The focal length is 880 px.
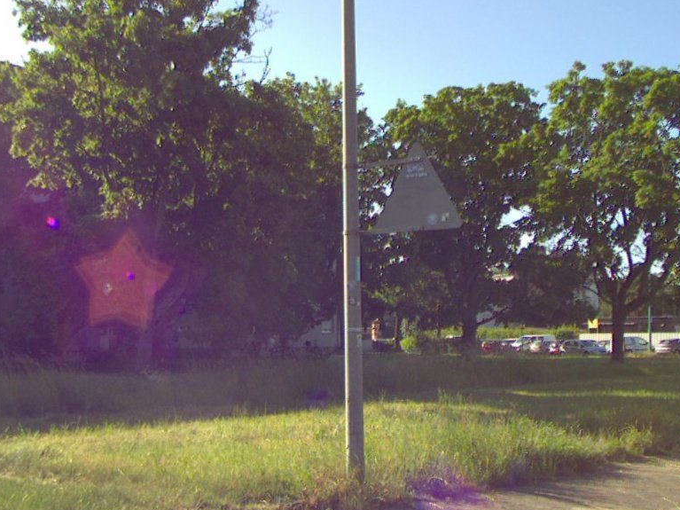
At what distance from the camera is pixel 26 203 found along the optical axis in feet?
134

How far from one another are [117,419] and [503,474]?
6237mm

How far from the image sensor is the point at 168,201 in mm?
26381

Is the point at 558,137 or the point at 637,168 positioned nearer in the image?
the point at 637,168

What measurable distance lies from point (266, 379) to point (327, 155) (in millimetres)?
26041

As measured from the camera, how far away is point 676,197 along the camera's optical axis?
41.3 m

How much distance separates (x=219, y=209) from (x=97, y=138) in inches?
152

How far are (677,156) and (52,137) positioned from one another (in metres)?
27.4

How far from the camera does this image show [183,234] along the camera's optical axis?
22893 millimetres

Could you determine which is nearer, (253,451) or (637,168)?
(253,451)

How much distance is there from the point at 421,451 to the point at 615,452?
11.6 feet

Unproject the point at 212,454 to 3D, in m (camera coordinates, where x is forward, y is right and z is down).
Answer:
(8.56, -1.27, 1.90)

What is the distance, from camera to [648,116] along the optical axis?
1552 inches

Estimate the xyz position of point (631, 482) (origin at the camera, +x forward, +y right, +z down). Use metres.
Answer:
(9.29, 2.90, 2.22)

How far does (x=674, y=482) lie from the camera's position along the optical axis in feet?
30.5

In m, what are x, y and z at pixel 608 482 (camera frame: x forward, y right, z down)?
(9.21, 2.66, 2.21)

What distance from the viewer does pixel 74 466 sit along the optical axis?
8183 mm

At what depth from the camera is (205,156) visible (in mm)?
26807

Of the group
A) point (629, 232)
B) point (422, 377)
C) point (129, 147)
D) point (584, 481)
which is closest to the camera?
point (584, 481)

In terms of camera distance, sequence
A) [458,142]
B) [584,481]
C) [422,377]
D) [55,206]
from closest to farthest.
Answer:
[584,481], [422,377], [55,206], [458,142]

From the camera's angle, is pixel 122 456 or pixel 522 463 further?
pixel 522 463

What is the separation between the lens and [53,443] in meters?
9.54

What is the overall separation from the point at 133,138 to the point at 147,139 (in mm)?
1201
